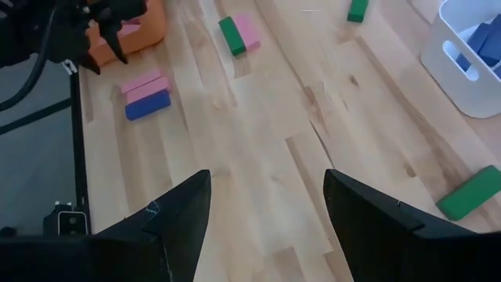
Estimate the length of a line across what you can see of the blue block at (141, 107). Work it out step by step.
Physical size: about 7.7 cm
Edges: (126, 114), (168, 96)
Size in pixels = sqrt((168 - 126)^2 + (114 - 96)^2) = 46 px
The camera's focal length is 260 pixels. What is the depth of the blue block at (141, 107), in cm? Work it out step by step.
Depth = focal length * physical size / size in pixels = 260 * 7.7 / 46 = 43.5 cm
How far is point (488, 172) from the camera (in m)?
0.283
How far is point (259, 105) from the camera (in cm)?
39.1
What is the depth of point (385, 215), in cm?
6.8
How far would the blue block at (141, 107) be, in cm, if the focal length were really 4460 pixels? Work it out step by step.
Depth = focal length * physical size / size in pixels = 4460 * 7.7 / 46 = 746.6 cm
